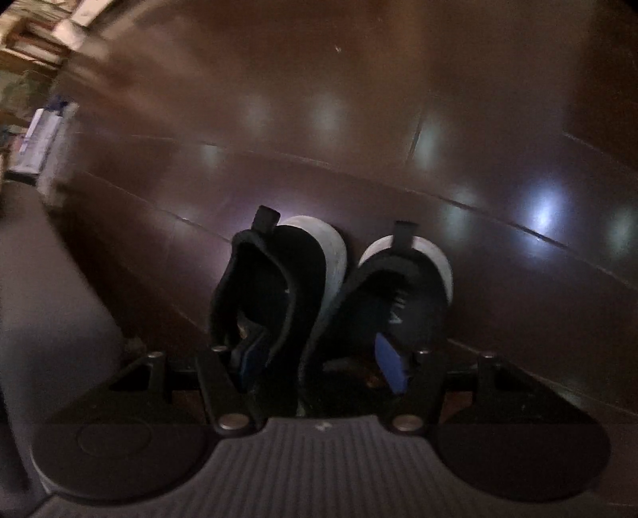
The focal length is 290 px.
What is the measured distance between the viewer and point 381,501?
3.6cm

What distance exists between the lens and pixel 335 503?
36 millimetres

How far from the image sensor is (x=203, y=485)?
0.04 meters

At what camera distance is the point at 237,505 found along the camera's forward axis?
0.03 metres

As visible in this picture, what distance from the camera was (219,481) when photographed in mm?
39
